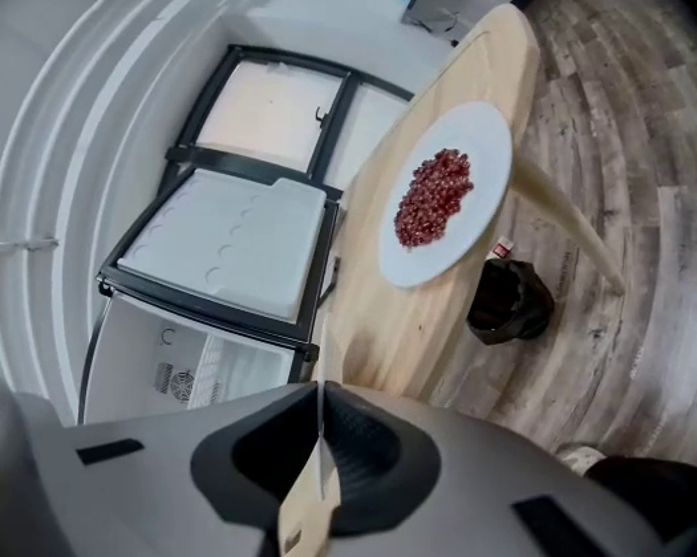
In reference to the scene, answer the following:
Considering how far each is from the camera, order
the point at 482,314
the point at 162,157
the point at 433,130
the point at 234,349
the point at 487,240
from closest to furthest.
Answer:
1. the point at 487,240
2. the point at 433,130
3. the point at 234,349
4. the point at 482,314
5. the point at 162,157

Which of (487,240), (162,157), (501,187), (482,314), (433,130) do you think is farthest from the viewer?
(162,157)

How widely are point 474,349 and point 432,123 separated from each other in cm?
90.8

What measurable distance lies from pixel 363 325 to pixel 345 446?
144 millimetres

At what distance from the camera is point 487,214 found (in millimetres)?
92

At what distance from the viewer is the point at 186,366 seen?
1.387ft

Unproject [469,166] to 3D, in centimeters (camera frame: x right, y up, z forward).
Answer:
(7.9, 7.2, 11.2)

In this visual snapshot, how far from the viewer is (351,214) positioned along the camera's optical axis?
0.492 m

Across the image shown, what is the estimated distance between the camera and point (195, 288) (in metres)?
0.291

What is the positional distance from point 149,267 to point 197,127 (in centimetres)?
112.4

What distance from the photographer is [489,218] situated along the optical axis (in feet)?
0.299

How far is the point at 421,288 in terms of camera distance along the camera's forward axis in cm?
14.1

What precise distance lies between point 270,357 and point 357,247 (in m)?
0.401

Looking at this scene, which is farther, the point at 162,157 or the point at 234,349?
the point at 162,157

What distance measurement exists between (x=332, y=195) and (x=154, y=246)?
869 millimetres

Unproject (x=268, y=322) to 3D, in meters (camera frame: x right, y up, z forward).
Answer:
(-0.136, -0.076, 0.320)

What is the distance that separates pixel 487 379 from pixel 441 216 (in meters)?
0.875

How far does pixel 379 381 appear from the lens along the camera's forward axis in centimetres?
14.9

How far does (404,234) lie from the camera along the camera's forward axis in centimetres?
17.0

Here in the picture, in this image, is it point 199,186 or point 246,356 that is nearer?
point 199,186

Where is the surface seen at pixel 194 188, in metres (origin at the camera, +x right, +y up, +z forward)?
(-0.383, 0.234, 0.398)

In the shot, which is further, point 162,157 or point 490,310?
point 162,157

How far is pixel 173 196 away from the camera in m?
0.365
